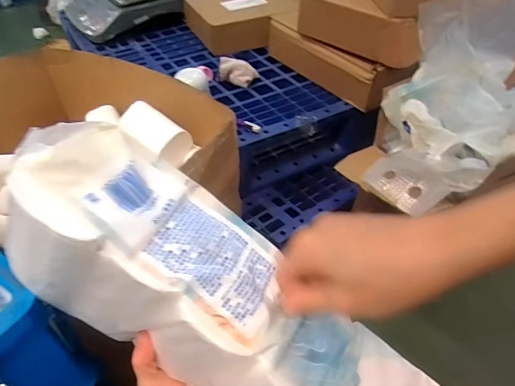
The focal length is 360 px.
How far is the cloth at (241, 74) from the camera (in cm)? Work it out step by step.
Edge pixels: (218, 64), (258, 77)
Real span: about 10.5 cm
Span in the image = sqrt((258 - 218)^2 + (77 - 64)^2) = 42 px
Depth = focal length * real span / span in the image = 360 * 10.5 / 42 = 90.0 cm
